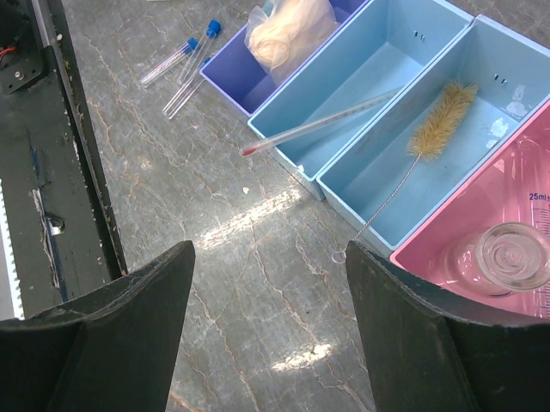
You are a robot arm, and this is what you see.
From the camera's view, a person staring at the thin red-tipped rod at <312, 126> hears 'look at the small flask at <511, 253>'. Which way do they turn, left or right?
right

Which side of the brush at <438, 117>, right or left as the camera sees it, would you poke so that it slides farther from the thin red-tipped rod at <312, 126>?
left

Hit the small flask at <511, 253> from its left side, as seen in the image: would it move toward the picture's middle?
no

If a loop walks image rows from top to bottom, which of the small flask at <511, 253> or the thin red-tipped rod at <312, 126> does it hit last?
the small flask

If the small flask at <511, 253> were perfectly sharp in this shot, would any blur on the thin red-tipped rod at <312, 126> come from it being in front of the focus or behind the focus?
behind the focus

